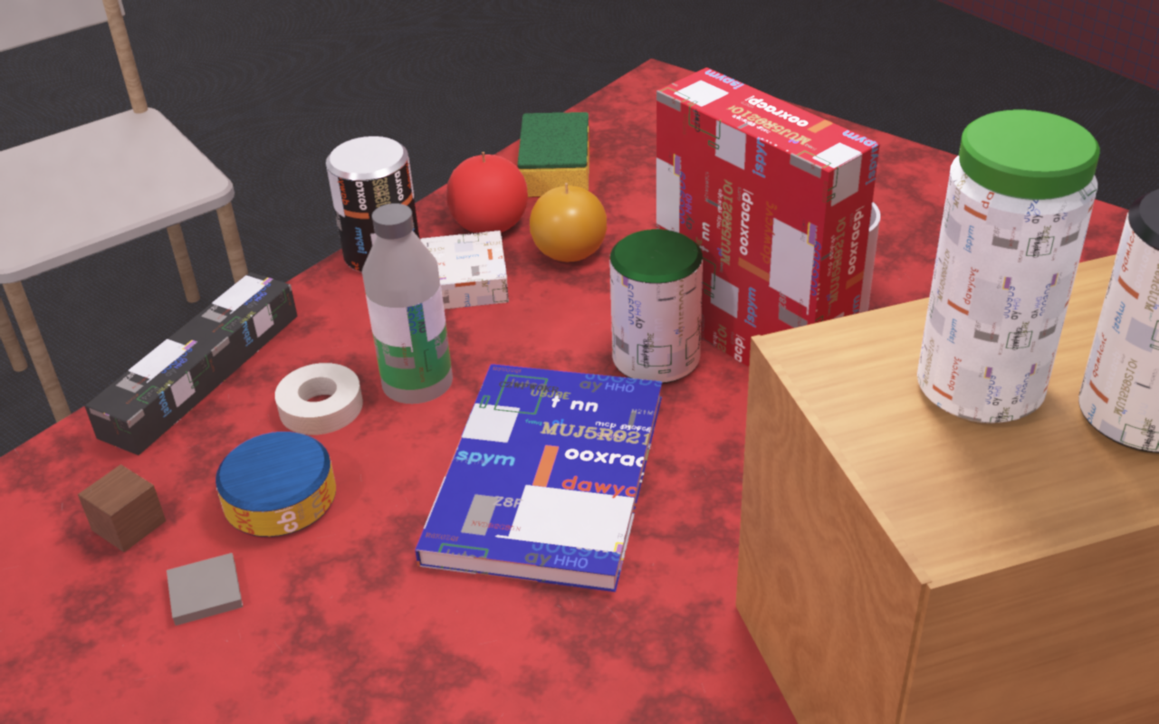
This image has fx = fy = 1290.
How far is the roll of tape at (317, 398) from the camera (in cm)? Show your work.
Real size ≈ 6.7 cm
Opposite edges: (278, 409), (359, 388)
Size in the image = √((359 − 278)² + (409 − 388)²) = 84 px
Depth = focal length × real size / size in the image = 1290 × 6.7 / 84 = 102.9 cm
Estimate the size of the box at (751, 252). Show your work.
Real size ≈ 22.3 cm
Opposite edges: (738, 360), (770, 96)
Size in the image = √((770 − 738)² + (360 − 96)²) = 266 px
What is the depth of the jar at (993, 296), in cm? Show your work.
Real size ≈ 15.9 cm
Opposite edges: (963, 419), (1040, 112)
Size in the image = √((1040 − 963)² + (419 − 112)²) = 317 px
Depth = focal length × real size / size in the image = 1290 × 15.9 / 317 = 64.7 cm
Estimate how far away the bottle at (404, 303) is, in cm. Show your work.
Real size ≈ 5.9 cm
Opposite edges: (368, 309), (442, 297)
Size in the image = √((442 − 368)² + (309 − 297)²) = 75 px
Depth = focal length × real size / size in the image = 1290 × 5.9 / 75 = 101.5 cm
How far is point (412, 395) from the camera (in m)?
1.055
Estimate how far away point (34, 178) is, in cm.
234.3
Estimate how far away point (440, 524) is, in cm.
92.9
